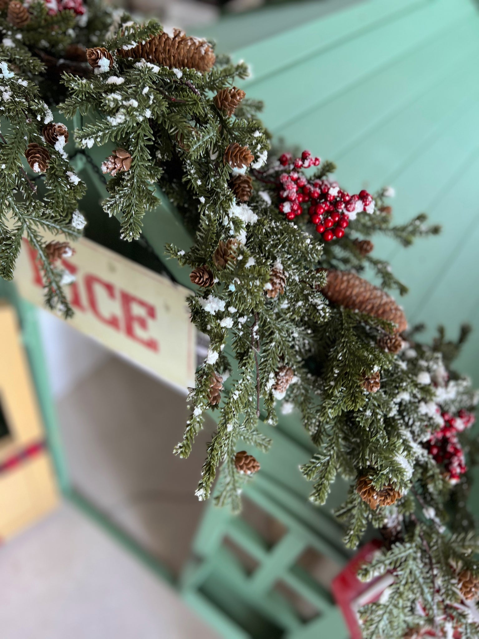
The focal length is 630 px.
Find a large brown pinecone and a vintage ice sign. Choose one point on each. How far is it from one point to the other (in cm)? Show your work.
Large brown pinecone: at (175, 51), depth ≈ 56.5 cm
Vintage ice sign: at (123, 308), depth ≈ 76.1 cm
Gap in the image plane ≈ 24.3 cm
Depth gap = 76.1 − 56.5 = 19.6 cm
Distance = √(gap in the image plane² + depth gap²) = √(24.3² + 19.6²) = 31.2 cm
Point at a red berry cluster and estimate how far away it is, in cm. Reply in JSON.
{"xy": [318, 198], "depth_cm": 57.7}
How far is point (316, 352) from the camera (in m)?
0.61
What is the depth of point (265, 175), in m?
0.62
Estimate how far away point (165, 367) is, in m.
0.76
